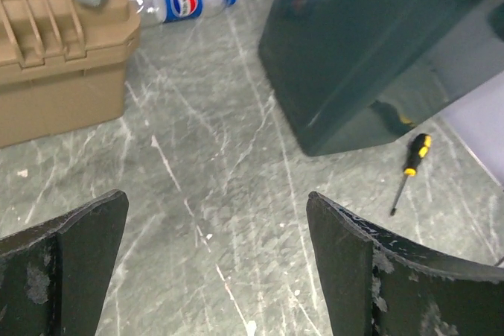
**Question:** If the goal is to get the bin located at x=380, y=47 farther from the photo's vertical midline, should I tap its left or right side?
**Answer:** Left

**Question:** Using clock directions with 12 straight ahead, is the tan toolbox located at x=22, y=53 nearer 3 o'clock or 9 o'clock for someone behind the camera facing the same way?
**Answer:** 9 o'clock

**Question:** The bin located at x=380, y=47 sits toward which compass direction, west or east, if this photo was taken with the camera level and looking south?
**Answer:** West

